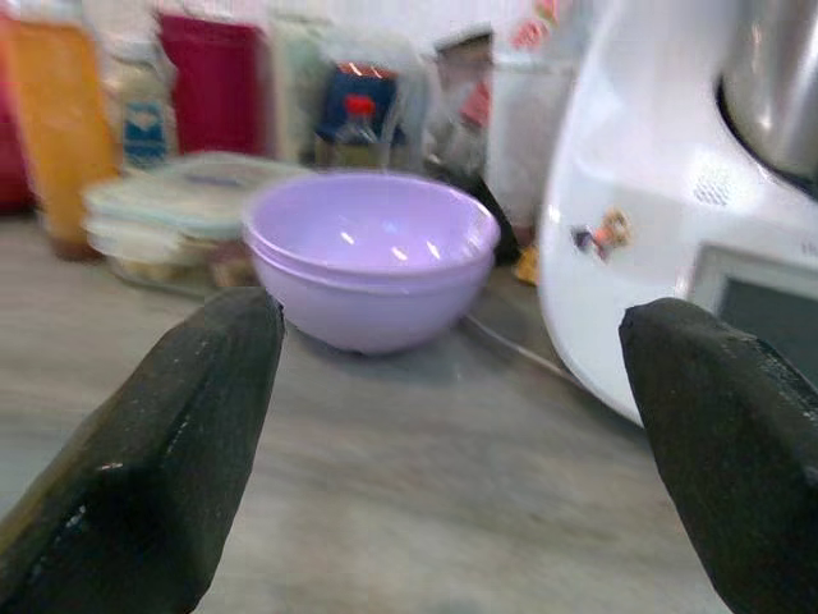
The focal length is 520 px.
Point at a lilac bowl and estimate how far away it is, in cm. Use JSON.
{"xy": [372, 257], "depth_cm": 33.2}
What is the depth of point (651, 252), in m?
0.26
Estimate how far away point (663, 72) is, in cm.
28.9
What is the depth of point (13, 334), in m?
0.28
